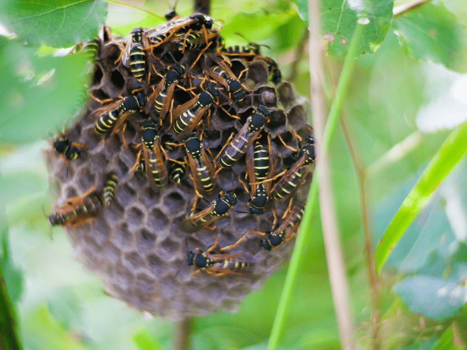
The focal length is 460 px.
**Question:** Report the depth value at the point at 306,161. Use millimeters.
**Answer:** The camera sees the point at 306,161 at a depth of 91 mm.

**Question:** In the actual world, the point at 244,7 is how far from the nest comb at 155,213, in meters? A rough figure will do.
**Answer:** A string stretched from the point at 244,7 to the nest comb at 155,213 would measure 0.05 m.

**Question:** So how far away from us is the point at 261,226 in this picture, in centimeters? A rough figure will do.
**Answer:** Seen from the camera, the point at 261,226 lies at a depth of 10 cm.

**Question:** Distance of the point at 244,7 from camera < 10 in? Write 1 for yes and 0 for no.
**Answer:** 1

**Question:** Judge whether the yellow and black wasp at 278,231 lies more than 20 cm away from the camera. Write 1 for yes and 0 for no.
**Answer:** 0

